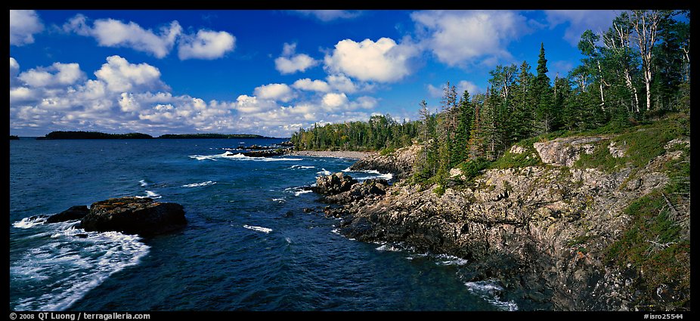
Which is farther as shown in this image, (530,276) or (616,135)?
(616,135)

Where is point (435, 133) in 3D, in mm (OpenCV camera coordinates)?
(19877, -6361, 69500)

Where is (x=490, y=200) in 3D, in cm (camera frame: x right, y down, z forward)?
(1329, 378, 2803)

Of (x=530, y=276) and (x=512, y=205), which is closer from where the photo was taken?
(x=530, y=276)

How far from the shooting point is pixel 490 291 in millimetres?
18641

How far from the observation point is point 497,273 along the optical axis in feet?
67.5

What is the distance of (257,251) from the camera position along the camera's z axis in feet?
84.3

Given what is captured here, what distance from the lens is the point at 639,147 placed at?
75.7 feet

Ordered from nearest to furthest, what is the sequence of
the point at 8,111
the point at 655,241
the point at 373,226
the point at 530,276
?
1. the point at 8,111
2. the point at 655,241
3. the point at 530,276
4. the point at 373,226

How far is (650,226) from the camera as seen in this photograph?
17.4 m

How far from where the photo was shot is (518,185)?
28188 mm

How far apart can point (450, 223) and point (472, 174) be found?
9.12 m

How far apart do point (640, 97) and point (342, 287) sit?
158 ft

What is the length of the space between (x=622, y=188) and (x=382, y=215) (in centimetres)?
1941

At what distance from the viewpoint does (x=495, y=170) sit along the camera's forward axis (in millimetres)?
32156

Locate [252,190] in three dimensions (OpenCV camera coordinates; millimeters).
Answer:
(-17140, 5294, 52062)

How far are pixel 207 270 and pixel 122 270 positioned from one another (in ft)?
20.4

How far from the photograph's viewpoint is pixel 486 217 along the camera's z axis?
26.4 metres

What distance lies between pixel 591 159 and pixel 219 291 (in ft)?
101

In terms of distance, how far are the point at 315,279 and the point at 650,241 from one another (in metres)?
19.9

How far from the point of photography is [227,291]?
19.2 metres

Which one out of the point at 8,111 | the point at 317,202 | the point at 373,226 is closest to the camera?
the point at 8,111
